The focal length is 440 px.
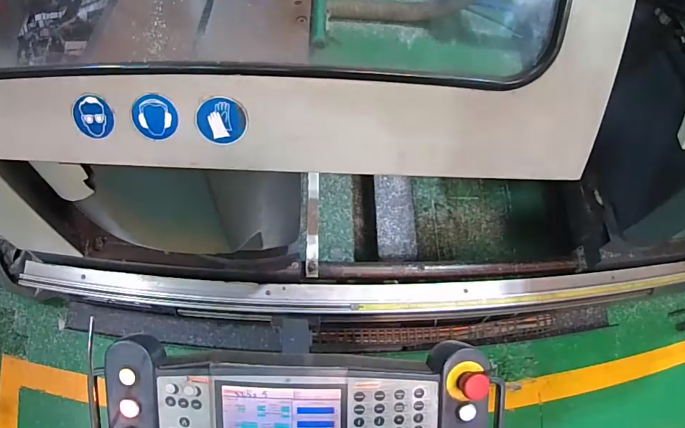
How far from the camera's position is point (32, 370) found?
1.37 metres

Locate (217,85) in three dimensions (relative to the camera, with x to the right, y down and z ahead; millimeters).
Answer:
(-110, -109, 363)

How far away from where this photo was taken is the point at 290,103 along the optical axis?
38.2 centimetres

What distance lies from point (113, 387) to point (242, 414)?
182 millimetres

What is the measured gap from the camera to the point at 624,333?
1.61 meters

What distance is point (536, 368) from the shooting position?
60.09 inches

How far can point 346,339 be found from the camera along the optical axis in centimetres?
132.1

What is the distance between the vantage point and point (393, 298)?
1.10 meters

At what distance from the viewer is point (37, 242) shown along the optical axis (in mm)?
899

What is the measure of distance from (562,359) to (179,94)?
171.3 centimetres

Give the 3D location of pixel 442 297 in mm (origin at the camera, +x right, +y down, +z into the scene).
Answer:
(253, 219, 1108)

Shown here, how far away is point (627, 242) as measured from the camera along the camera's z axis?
1.14m

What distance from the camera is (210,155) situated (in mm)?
410

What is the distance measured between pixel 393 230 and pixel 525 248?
0.68 meters

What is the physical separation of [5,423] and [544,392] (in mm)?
2166

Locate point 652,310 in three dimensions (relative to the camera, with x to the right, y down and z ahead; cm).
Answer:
(145.1, 50.4, 169.1)
